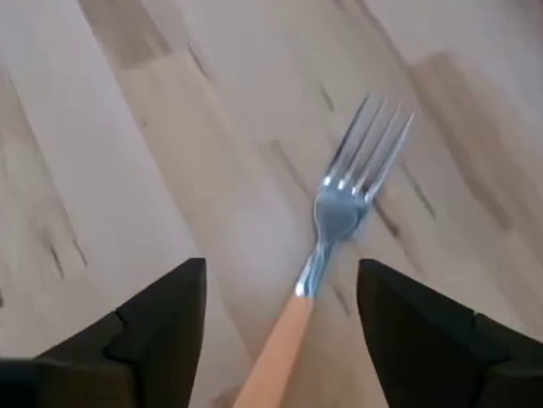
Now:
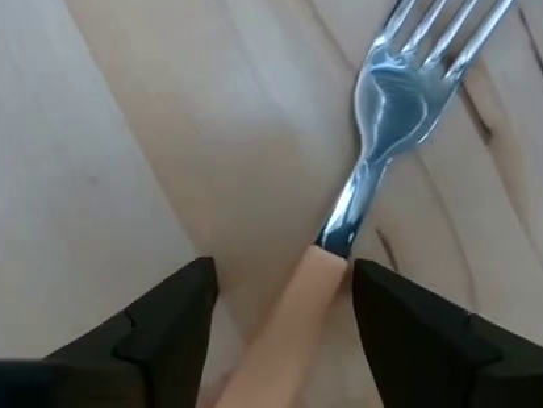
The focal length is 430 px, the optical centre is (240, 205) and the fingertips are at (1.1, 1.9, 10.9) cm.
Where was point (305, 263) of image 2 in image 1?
[290, 302]
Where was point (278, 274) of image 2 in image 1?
[271, 316]
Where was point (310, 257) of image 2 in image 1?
[293, 298]
